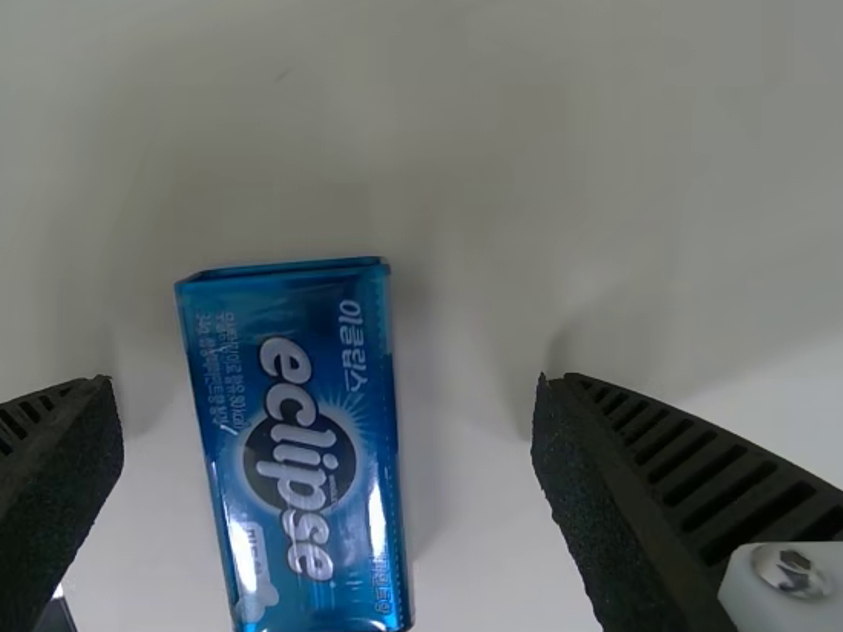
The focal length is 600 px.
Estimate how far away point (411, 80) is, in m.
0.118
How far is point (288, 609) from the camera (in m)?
0.124
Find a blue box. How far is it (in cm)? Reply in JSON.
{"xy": [288, 353], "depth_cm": 11.2}
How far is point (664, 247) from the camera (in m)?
0.128
